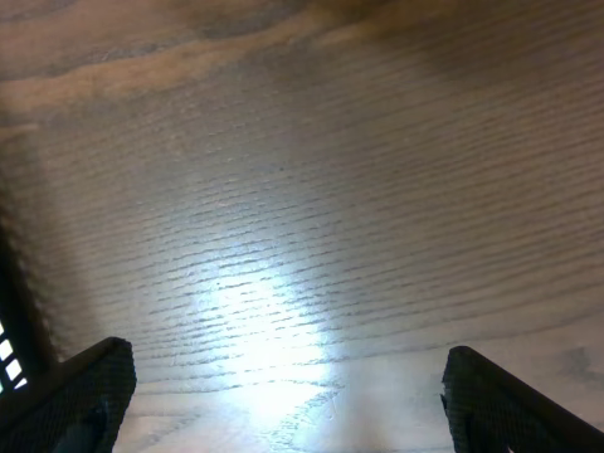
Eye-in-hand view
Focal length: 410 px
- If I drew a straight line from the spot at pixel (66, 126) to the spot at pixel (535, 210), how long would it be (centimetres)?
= 23.1
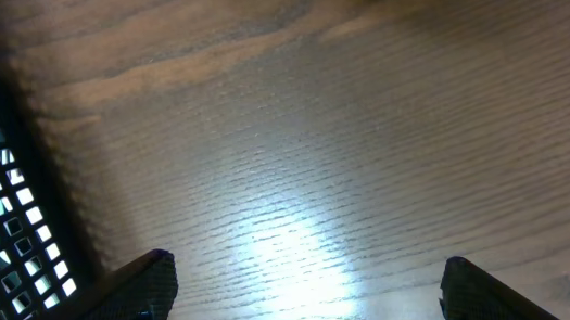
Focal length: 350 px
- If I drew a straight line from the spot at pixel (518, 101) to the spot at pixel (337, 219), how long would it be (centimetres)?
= 12.3
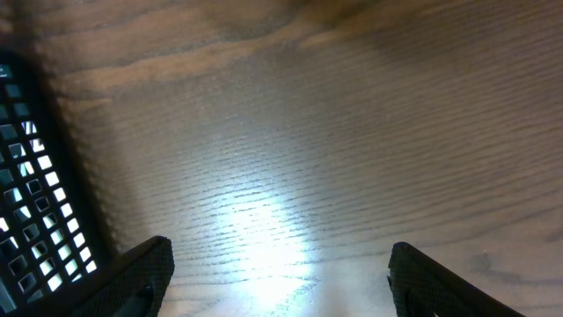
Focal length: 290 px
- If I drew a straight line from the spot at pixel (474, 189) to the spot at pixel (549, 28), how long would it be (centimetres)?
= 10.9
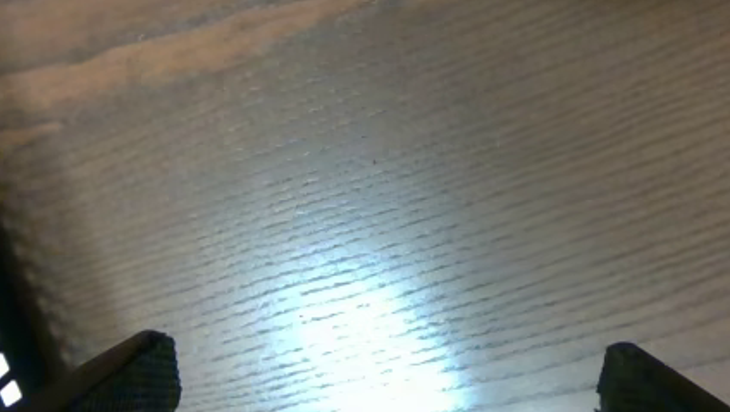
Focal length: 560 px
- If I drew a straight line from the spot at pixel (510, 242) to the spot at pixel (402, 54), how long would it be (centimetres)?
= 8.1
